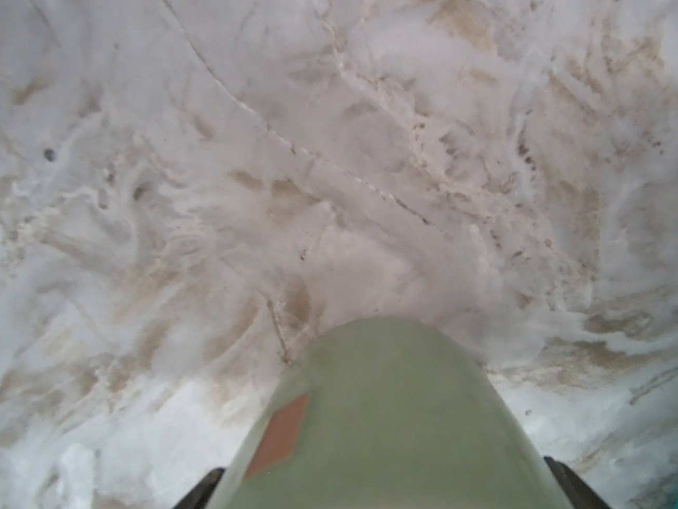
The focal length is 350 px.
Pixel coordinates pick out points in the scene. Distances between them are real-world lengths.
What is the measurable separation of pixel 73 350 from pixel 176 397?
3.7 centimetres

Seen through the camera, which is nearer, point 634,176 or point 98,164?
point 634,176

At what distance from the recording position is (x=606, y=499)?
0.369ft

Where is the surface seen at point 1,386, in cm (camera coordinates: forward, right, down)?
(13.7, -11.5, 4.3)

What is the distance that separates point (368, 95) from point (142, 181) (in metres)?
0.07

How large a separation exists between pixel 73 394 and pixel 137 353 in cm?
2.8

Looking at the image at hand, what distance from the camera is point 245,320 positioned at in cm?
12.3

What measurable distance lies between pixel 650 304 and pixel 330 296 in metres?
0.11

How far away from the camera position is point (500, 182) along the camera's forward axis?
0.11 meters

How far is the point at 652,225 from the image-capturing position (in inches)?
4.00

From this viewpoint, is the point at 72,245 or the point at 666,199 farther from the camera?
the point at 72,245

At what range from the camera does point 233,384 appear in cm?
12.6

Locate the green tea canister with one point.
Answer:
[382, 418]

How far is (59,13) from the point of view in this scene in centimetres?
12.0

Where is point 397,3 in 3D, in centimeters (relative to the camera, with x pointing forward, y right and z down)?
(10.6, 1.8, -6.8)

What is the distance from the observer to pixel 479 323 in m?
0.11

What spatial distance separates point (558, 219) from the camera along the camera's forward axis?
10.6cm
